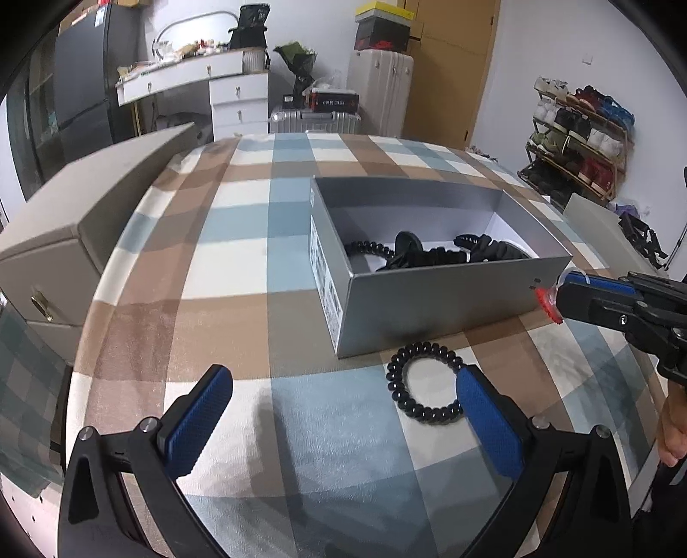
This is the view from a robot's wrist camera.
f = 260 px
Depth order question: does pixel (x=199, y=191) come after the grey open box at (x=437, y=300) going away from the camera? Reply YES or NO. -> YES
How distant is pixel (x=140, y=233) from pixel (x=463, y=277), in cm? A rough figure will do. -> 28cm
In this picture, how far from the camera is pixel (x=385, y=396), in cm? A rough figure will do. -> 13cm
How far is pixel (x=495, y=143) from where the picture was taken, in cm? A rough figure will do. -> 168cm
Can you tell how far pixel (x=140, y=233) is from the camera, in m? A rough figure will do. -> 0.20m
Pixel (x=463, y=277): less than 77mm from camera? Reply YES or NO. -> NO
